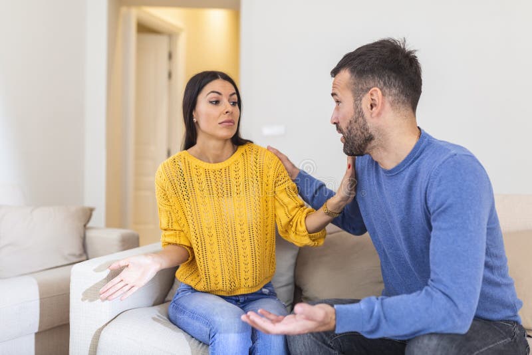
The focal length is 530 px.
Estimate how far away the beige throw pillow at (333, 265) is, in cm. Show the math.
Endpoints: (294, 269), (380, 269)
Physical size ~ 30.7 cm
Apparent size = 380 - 294 = 86 px
Distance = focal length * physical size / apparent size = 530 * 30.7 / 86 = 189.2 cm
